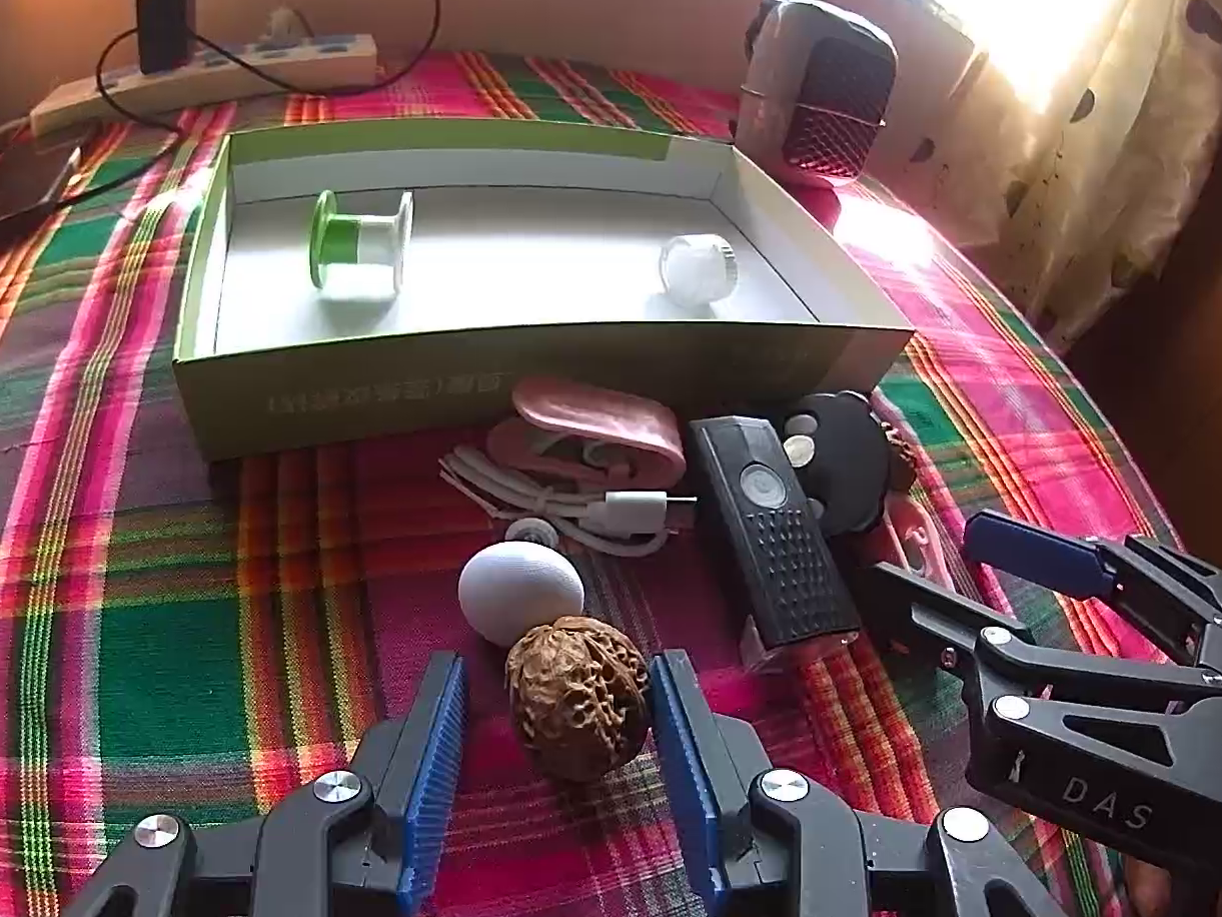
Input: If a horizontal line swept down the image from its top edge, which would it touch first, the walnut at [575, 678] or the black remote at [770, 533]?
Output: The black remote
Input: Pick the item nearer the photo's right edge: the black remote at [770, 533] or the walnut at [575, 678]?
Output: The black remote
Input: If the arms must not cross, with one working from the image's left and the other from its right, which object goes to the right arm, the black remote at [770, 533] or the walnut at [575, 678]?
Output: The black remote
